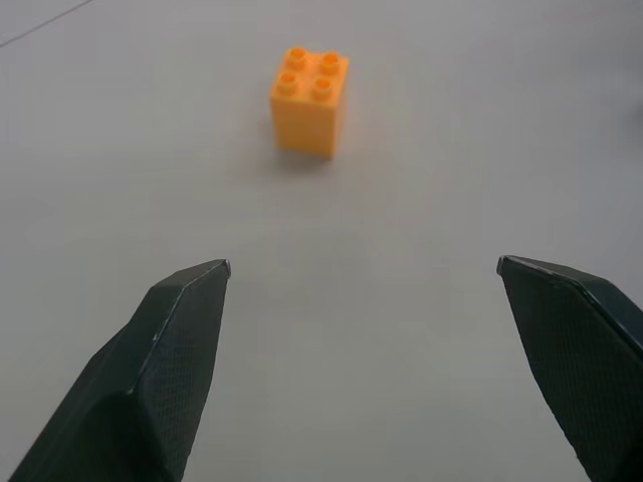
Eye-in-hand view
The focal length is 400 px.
what is distance between the yellow-orange cube at column 308, row 86 and point column 171, row 324
About 14.8 cm.
Estimate the true distance between point column 628, row 309 and point column 588, row 449.
2.5 cm
I'd like the distance from the camera to point column 611, row 402.
6.3 cm.
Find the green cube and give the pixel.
I don't see any green cube in this image.
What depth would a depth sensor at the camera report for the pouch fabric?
I can't find the pouch fabric in this picture.
